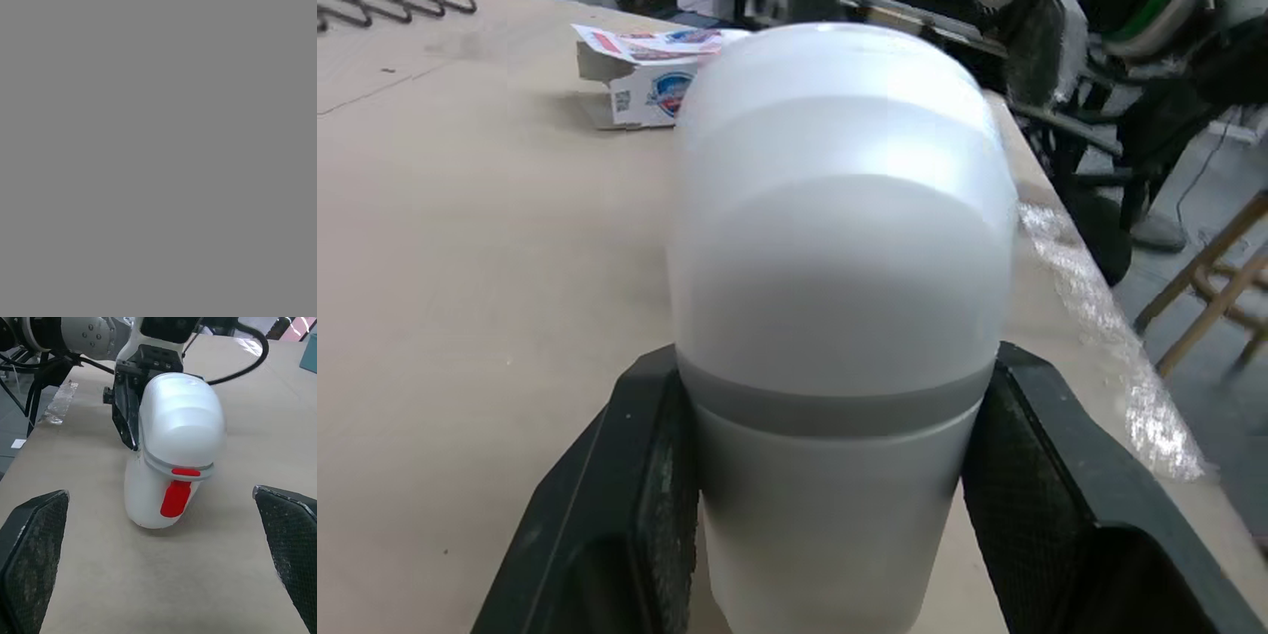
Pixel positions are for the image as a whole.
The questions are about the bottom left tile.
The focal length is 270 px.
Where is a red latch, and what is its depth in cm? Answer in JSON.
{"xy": [177, 498], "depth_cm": 16.1}
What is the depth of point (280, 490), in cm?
9.0
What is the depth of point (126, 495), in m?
0.198
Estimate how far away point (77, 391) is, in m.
0.390
